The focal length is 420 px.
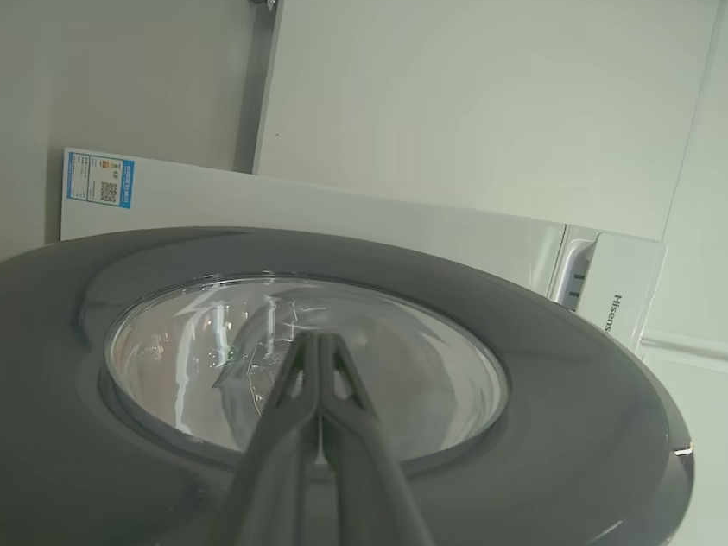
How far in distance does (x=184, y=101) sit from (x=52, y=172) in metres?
0.354

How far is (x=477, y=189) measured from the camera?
0.997 meters

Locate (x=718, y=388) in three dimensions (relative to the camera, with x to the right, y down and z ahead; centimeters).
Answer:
(78.6, 25.7, 98.9)

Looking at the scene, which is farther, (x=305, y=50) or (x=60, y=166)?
(x=305, y=50)

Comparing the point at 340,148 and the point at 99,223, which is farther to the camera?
the point at 340,148

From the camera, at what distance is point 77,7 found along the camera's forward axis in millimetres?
505

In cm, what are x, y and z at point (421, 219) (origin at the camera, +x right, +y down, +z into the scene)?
(6.9, -6.3, 52.2)

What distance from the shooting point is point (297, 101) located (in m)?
1.031

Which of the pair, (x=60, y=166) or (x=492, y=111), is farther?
(x=492, y=111)

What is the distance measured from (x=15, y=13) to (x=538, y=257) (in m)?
0.646

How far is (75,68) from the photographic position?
524 mm

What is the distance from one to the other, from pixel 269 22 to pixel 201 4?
0.269 metres

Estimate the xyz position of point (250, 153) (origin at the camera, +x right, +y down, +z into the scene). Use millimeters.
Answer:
(-286, -306, 1067)

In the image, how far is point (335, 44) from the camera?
3.318ft

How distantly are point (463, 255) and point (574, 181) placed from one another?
0.593m

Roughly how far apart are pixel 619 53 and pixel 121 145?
996mm

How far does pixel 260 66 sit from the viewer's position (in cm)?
105.0

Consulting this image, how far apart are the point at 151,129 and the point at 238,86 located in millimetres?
360

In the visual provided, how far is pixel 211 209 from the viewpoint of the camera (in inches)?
21.84

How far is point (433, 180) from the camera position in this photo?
1008mm

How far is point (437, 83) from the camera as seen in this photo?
99.6 cm
